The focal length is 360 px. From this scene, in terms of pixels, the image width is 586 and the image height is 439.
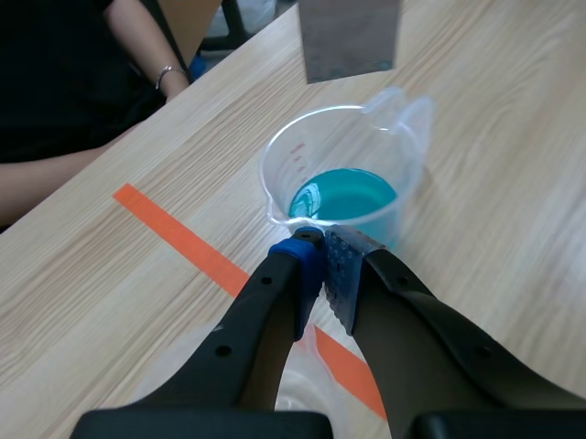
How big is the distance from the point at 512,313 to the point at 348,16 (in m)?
0.203

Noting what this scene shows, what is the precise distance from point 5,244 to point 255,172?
249 mm

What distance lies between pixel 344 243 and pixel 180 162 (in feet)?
0.960

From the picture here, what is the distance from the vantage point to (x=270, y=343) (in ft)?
0.257

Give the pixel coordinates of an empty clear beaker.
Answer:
(298,380)

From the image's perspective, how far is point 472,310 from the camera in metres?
0.235

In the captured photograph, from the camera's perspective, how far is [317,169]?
0.270 m

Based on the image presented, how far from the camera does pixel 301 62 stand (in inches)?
16.58

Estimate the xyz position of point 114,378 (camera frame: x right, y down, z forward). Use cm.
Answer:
(-12.7, 10.6, 25.0)

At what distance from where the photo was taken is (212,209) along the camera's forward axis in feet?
1.049

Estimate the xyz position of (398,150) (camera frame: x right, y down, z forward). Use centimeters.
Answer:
(6.5, -4.8, 22.8)

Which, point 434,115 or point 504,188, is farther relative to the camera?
point 434,115

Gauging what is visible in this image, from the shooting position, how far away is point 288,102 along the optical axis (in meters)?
0.384

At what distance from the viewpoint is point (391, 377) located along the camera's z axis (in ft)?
0.291

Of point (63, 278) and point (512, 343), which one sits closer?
point (512, 343)

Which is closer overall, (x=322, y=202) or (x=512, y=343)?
(x=512, y=343)

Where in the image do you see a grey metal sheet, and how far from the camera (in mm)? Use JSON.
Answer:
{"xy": [347, 36], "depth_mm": 161}

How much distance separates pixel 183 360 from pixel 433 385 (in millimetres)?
215

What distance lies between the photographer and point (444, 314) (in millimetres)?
75
